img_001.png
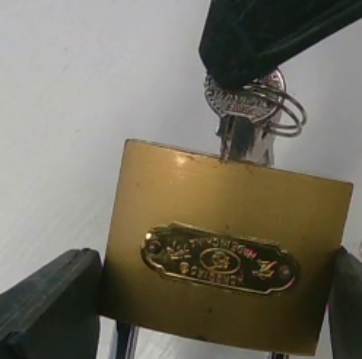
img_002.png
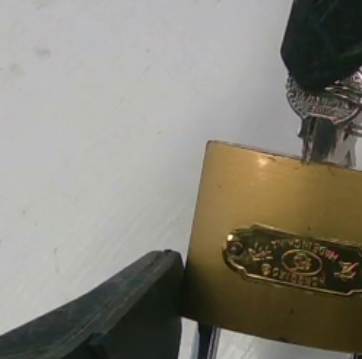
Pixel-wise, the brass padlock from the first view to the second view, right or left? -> Right
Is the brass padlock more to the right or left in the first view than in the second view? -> Left
